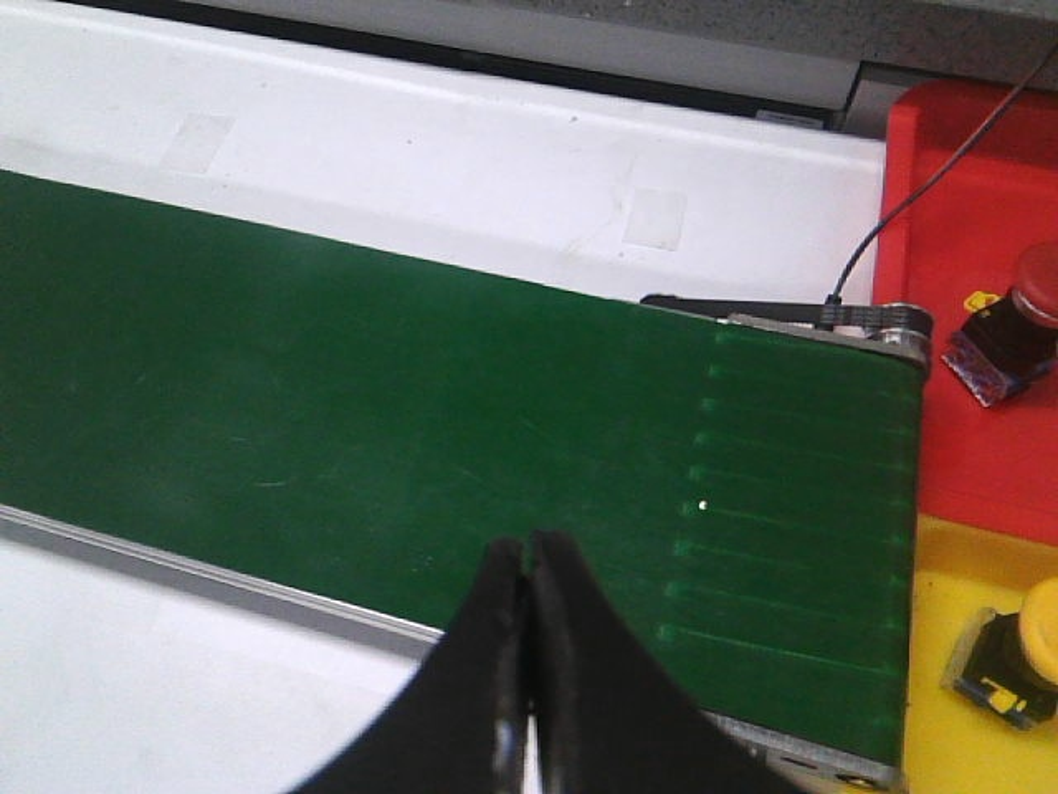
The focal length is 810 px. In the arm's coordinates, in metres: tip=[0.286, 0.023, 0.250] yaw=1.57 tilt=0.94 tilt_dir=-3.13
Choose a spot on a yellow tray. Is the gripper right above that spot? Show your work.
Yellow tray: at (959, 571)
Spot straight below the gripper: (557, 769)
Gap right in the image ≈ 0.169 m
Gap up in the image ≈ 0.079 m
Image right, in the arm's axes = (cos(yaw), sin(yaw)) = (cos(1.57), sin(1.57)) = (0.001, 1.000)
Image up, in the arm's axes = (-sin(yaw), cos(yaw)) = (-1.000, 0.001)
Move = gap right × image right + gap up × image up = 0.169 × (0.001, 1.000) + 0.079 × (-1.000, 0.001) = (-0.079, 0.169) m
Goal = tip + move = (0.286, 0.023) + (-0.079, 0.169) = (0.207, 0.192) m
Distance to move = √((-0.079)² + 0.169²) = 0.187 m
Lined up (within 0.02 m)? 0.187 ≥ 0.02, so no
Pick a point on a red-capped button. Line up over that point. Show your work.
Red-capped button: at (1012, 331)
Spot straight below the gripper: (557, 769)
Gap right in the image ≈ 0.199 m
Gap up in the image ≈ 0.167 m
Image right, in the arm's axes = (cos(yaw), sin(yaw)) = (cos(1.57), sin(1.57)) = (0.001, 1.000)
Image up, in the arm's axes = (-sin(yaw), cos(yaw)) = (-1.000, 0.001)
Move = gap right × image right + gap up × image up = 0.199 × (0.001, 1.000) + 0.167 × (-1.000, 0.001) = (-0.167, 0.199) m
Goal = tip + move = (0.286, 0.023) + (-0.167, 0.199) = (0.119, 0.222) m
Distance to move = √((-0.167)² + 0.199²) = 0.260 m
Lined up to begin with (within 0.02 m)? 0.260 ≥ 0.02, so no
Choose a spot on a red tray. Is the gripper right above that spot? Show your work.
Red tray: at (977, 184)
Spot straight below the gripper: (557, 769)
Gap right in the image ≈ 0.241 m
Gap up in the image ≈ 0.294 m
Image right, in the arm's axes = (cos(yaw), sin(yaw)) = (cos(1.57), sin(1.57)) = (0.001, 1.000)
Image up, in the arm's axes = (-sin(yaw), cos(yaw)) = (-1.000, 0.001)
Move = gap right × image right + gap up × image up = 0.241 × (0.001, 1.000) + 0.294 × (-1.000, 0.001) = (-0.294, 0.241) m
Goal = tip + move = (0.286, 0.023) + (-0.294, 0.241) = (-0.008, 0.264) m
Distance to move = √((-0.294)² + 0.241²) = 0.380 m
Lined up (within 0.02 m)? 0.380 ≥ 0.02, so no
